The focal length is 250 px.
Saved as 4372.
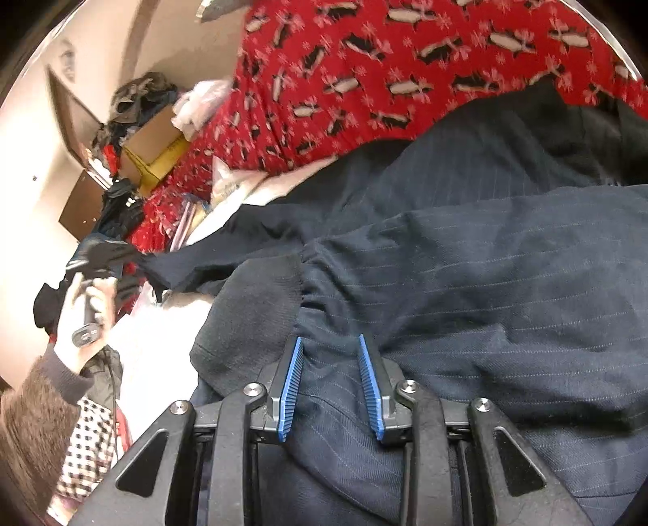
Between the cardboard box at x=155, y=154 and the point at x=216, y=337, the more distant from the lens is the cardboard box at x=155, y=154.
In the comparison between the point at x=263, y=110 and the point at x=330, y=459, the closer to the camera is the point at x=330, y=459.
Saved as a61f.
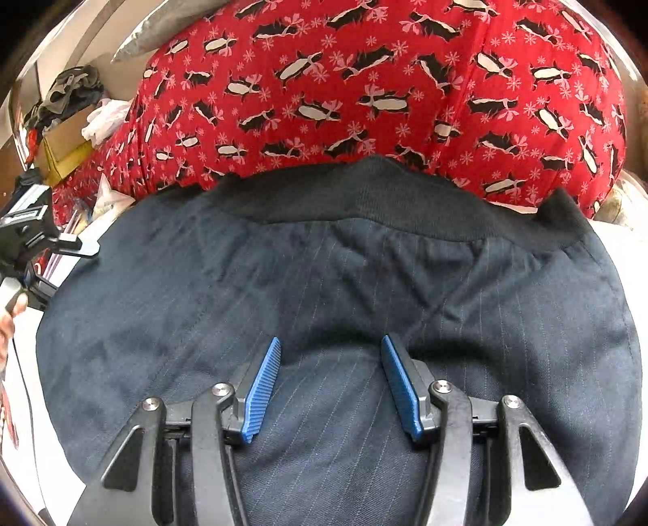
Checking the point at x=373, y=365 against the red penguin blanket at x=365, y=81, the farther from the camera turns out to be the red penguin blanket at x=365, y=81.
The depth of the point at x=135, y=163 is 35.1 centimetres.
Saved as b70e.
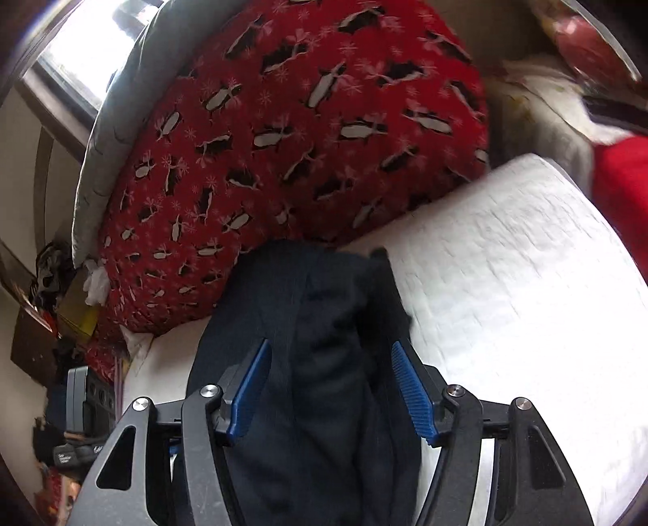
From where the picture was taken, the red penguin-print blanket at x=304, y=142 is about 22.7 centimetres away.
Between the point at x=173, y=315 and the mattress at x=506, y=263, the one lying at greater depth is the point at x=173, y=315.
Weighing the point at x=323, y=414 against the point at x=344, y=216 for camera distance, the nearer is the point at x=323, y=414.
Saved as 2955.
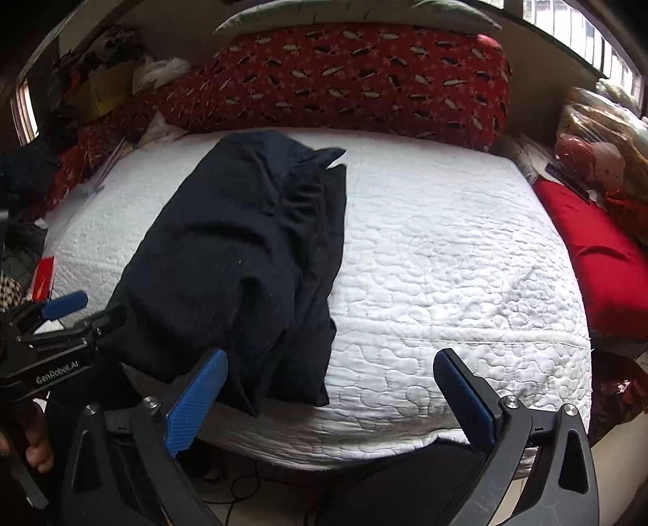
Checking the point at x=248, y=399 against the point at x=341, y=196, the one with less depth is the point at x=248, y=399.
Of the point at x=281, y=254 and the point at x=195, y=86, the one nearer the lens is the point at x=281, y=254.
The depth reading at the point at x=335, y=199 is 28.0 centimetres.
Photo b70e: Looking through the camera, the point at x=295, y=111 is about 20.1 centimetres away.
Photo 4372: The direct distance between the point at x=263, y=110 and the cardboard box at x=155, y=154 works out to 55.1 centimetres.
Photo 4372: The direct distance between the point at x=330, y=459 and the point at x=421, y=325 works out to 7.4 centimetres.
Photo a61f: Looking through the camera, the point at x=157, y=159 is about 33.9 centimetres away.
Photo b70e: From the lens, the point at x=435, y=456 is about 10.9 centimetres away.
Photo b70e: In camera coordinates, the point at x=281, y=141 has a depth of 22.6 centimetres.
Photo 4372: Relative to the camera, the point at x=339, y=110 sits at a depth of 31.7 centimetres.
